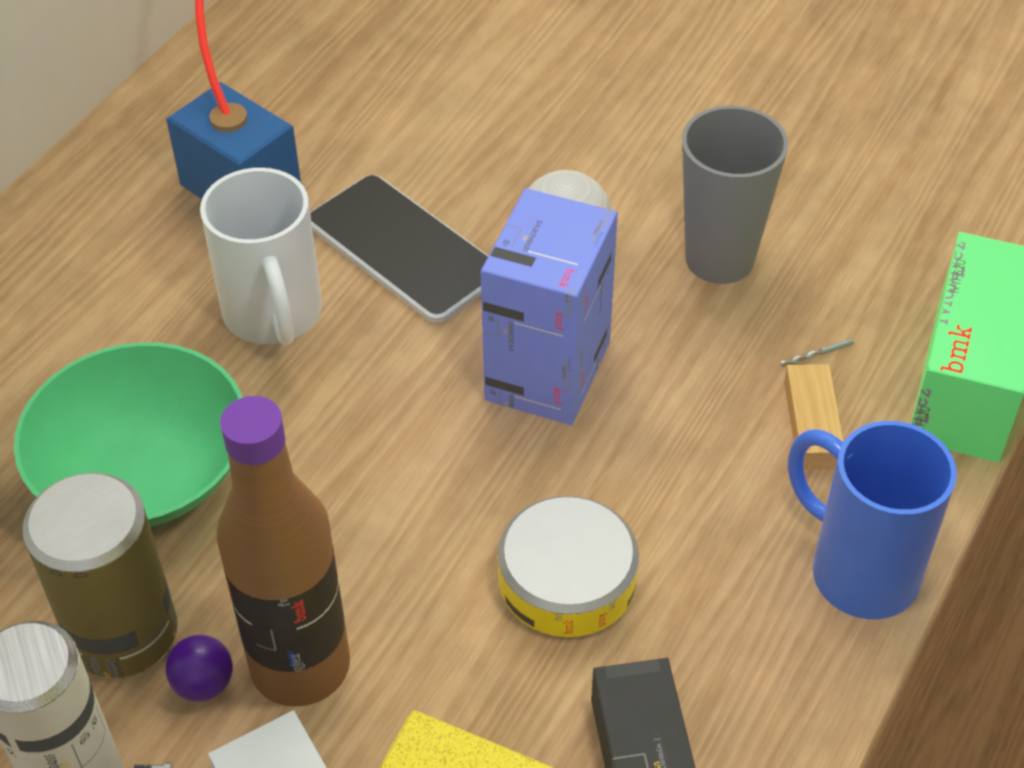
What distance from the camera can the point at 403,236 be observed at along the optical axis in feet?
3.961

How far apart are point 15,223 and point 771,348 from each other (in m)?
0.559

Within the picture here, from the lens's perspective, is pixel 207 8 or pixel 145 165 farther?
pixel 207 8

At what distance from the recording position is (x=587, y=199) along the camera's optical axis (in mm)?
1155

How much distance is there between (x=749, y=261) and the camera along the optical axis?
46.31 inches

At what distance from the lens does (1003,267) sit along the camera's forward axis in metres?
1.095

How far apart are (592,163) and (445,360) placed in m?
0.224

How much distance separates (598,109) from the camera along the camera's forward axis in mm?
1307

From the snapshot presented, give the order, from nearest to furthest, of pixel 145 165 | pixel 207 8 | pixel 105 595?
pixel 105 595
pixel 145 165
pixel 207 8

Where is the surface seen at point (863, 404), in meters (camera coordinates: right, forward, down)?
(0.235, 1.115, 0.014)

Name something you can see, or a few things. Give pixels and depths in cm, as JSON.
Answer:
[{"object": "phone", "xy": [402, 247], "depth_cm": 120.0}, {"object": "ball", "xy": [199, 668], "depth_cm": 94.8}]

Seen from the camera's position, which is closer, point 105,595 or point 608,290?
point 105,595

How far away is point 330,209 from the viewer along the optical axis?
4.021 ft

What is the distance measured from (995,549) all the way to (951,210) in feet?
2.312

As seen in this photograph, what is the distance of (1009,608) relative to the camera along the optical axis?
1.783 metres

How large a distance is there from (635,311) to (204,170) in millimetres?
330

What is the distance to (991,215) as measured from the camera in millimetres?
1229

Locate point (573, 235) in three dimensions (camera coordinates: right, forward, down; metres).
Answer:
(0.038, 1.040, -0.093)
